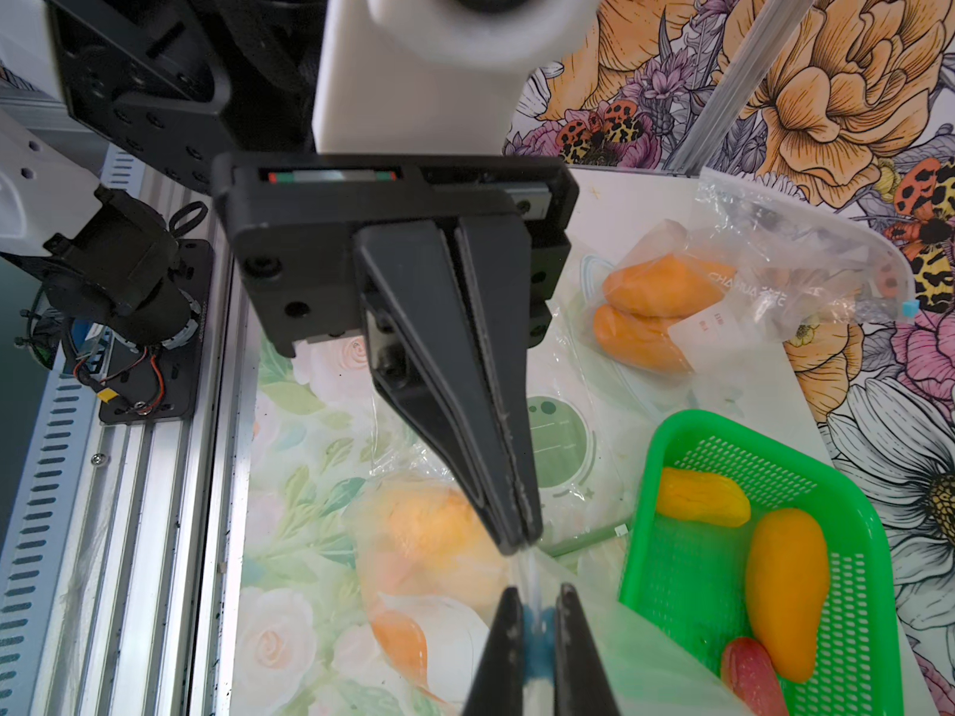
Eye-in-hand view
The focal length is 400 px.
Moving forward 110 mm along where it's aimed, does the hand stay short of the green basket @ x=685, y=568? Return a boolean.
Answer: true
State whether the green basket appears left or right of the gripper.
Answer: right
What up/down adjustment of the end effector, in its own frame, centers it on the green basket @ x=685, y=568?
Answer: down: 283 mm
